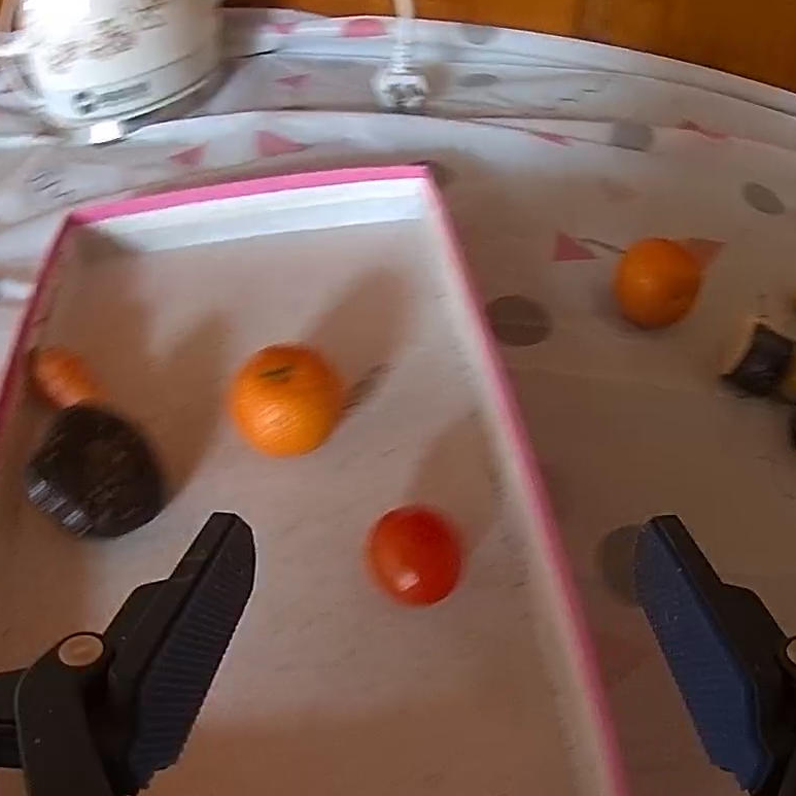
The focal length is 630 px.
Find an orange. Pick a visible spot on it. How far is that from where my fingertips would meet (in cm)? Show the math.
Where the fingertips would meet: at (441, 515), depth ~ 13.1 cm
Orange: at (284, 394), depth ~ 20.0 cm
Ahead = object depth - fingertip depth = 20.0 - 13.1 = 6.9 cm
Right of the fingertips ~ -5.0 cm
Down from the fingertips ~ -2.0 cm
Distance = sqrt(ahead**2 + right**2 + down**2) = sqrt(6.9**2 + (-5.0)**2 + (-2.0)**2) = 8.8 cm
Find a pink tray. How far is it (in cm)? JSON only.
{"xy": [382, 766], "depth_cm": 15.2}
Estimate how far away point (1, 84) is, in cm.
44.8
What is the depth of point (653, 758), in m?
0.16
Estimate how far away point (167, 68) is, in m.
0.37
